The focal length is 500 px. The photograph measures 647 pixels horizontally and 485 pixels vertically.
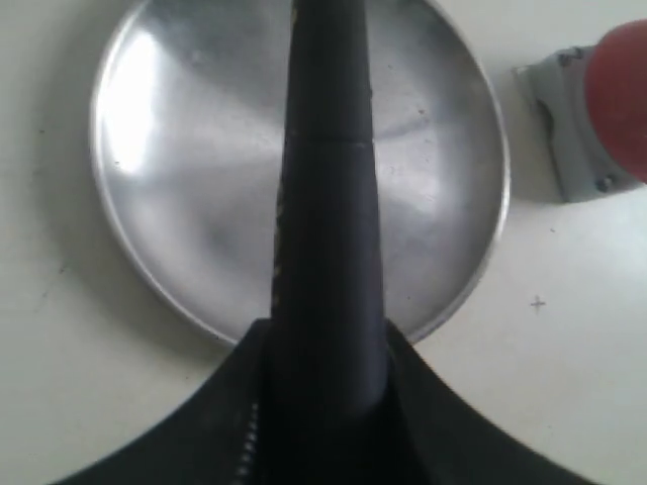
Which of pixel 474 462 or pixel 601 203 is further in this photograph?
pixel 601 203

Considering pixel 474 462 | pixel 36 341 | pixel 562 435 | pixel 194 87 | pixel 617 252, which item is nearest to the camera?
pixel 474 462

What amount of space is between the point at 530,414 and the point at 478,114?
0.544 ft

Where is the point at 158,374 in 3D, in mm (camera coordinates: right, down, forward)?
(-72, 68, 220)

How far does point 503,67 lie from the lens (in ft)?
0.97

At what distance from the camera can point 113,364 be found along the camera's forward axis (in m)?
0.21

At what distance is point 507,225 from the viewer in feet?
0.93

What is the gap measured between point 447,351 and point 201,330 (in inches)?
5.10

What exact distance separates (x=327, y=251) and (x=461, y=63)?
0.697ft

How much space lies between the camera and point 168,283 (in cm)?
21.3

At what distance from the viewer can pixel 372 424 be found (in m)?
0.08

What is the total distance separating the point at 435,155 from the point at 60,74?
0.609ft

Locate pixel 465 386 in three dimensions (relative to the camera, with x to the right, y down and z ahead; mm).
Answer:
(76, 88, 264)

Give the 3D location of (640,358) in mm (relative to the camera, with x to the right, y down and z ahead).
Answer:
(191, 83, 301)

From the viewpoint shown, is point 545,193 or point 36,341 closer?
point 36,341

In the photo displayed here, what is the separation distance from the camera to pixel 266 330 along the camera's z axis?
0.10 metres

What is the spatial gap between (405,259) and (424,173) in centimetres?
4.8

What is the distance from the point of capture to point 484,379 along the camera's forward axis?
268 mm

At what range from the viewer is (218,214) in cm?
23.3

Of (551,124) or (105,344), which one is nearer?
(105,344)

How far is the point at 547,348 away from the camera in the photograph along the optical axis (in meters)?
0.28

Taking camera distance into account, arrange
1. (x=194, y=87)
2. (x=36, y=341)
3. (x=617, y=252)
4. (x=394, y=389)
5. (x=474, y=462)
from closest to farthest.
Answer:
(x=474, y=462)
(x=394, y=389)
(x=36, y=341)
(x=194, y=87)
(x=617, y=252)

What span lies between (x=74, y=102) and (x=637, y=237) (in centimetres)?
32.3
